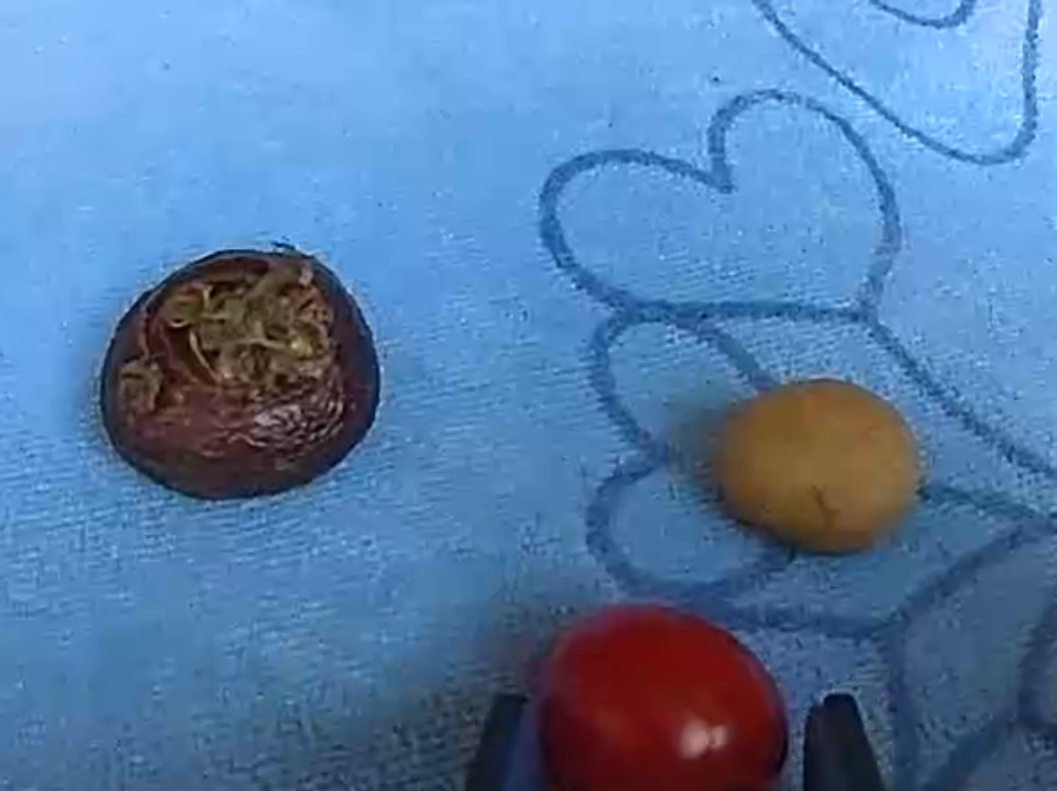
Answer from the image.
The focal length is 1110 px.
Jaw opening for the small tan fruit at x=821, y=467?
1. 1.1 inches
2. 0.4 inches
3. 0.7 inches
1

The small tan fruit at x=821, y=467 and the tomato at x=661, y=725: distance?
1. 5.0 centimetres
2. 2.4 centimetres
1

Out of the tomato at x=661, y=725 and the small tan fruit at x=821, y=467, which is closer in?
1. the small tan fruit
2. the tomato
2

